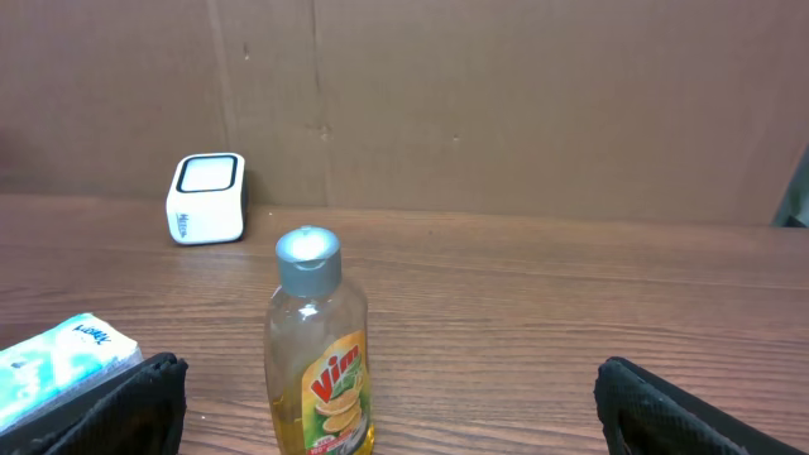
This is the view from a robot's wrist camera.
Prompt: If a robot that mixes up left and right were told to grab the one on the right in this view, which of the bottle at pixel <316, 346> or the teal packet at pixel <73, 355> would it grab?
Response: The teal packet.

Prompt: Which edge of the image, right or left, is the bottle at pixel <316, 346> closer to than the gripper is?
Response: Left.

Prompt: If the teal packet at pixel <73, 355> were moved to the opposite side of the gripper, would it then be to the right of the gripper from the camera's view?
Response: Yes.

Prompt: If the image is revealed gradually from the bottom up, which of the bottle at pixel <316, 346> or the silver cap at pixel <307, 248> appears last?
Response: The silver cap.

